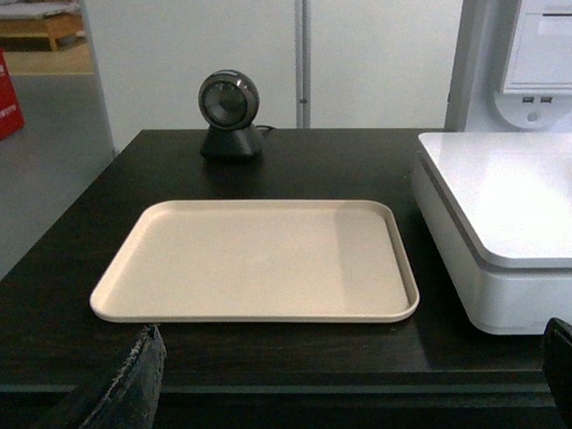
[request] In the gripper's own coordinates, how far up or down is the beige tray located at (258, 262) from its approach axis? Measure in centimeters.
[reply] down 20.7
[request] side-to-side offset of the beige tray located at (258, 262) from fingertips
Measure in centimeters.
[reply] left 6.2
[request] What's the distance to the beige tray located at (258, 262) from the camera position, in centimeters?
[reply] 49.3
